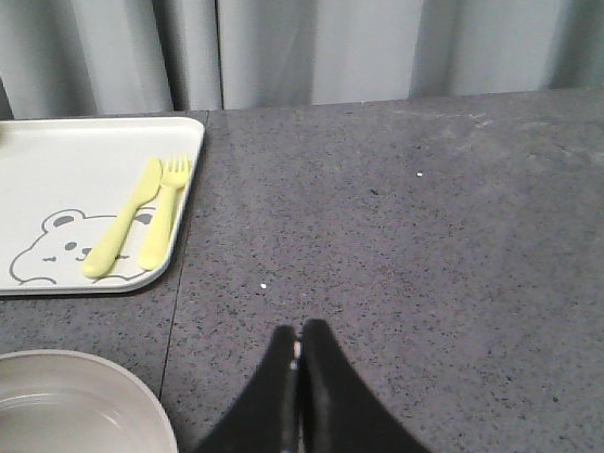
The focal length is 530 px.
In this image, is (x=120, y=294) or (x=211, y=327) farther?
(x=120, y=294)

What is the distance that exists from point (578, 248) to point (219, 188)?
31.2 centimetres

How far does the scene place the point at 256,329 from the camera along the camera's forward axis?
369 millimetres

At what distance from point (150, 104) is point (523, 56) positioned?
451 mm

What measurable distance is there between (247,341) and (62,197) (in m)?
0.25

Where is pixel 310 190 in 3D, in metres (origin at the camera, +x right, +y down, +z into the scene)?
(0.008, -0.034, 0.501)

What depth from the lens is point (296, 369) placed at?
92mm

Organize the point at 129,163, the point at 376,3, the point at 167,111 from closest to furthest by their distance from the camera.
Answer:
the point at 129,163
the point at 376,3
the point at 167,111

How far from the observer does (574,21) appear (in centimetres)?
63.1

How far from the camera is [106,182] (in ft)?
1.68

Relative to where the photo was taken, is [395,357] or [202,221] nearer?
[395,357]

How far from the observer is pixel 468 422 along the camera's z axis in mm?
311

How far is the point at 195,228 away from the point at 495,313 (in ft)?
0.81

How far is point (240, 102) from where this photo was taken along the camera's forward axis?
64.7 centimetres

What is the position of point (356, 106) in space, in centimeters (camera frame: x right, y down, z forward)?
(6.5, -14.4, 64.1)

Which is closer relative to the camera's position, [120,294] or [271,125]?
[120,294]

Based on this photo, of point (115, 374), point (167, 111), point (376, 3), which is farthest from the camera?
point (167, 111)

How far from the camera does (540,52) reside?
639 mm

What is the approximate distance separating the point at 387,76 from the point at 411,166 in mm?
167

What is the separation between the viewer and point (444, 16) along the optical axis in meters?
0.62

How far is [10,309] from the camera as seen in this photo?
392mm

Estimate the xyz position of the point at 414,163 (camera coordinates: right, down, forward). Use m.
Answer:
(0.113, -0.064, 0.535)

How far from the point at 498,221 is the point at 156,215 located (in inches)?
11.45
